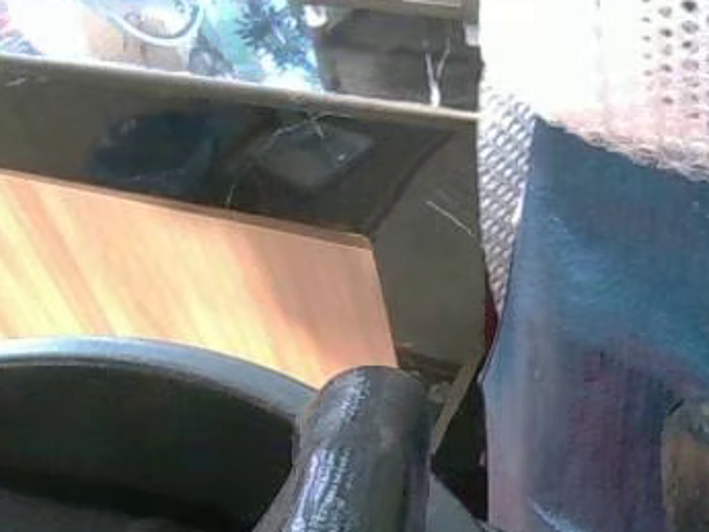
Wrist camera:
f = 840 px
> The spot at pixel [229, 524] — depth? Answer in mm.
about 203 mm
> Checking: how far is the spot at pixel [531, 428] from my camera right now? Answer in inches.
about 15.0 in
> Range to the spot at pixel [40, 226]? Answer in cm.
about 75.2 cm
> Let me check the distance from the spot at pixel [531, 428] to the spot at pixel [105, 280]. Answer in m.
about 0.473 m
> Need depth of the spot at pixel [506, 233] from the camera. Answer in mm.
about 383 mm
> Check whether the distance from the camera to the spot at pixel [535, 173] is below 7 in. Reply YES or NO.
NO
